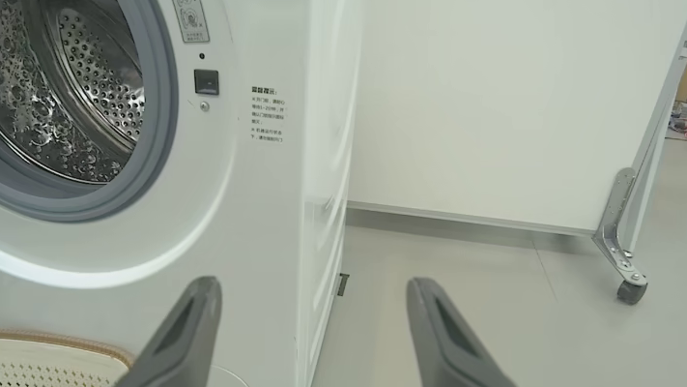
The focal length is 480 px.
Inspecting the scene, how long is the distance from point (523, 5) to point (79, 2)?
2.500ft

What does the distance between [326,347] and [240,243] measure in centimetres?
38.7

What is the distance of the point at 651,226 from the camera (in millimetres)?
1347

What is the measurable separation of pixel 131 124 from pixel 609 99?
890mm

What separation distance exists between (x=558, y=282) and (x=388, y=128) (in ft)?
1.60

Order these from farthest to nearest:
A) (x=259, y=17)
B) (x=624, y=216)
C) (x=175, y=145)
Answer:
(x=624, y=216) → (x=175, y=145) → (x=259, y=17)

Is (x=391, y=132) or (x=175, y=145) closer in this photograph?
(x=175, y=145)

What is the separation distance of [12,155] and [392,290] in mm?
690

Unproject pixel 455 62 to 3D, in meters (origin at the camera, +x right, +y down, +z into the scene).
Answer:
(0.213, -0.250, 1.007)

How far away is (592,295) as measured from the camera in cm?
99.6

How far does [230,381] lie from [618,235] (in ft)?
3.14

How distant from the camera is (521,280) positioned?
3.386 ft

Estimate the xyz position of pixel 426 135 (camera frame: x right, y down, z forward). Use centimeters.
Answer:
(17.2, -11.9, 106.5)

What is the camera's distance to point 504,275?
1050 mm

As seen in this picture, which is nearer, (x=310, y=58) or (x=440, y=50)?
(x=310, y=58)

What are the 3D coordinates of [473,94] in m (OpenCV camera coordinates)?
(0.256, -0.193, 1.026)

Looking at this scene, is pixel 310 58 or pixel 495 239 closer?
pixel 310 58

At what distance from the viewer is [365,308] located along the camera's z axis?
35.04 inches

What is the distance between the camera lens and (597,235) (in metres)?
1.10

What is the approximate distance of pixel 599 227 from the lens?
1.10 m

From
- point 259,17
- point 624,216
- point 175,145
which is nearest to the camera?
point 259,17

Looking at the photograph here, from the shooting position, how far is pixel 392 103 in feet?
3.44

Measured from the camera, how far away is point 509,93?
101.8 centimetres
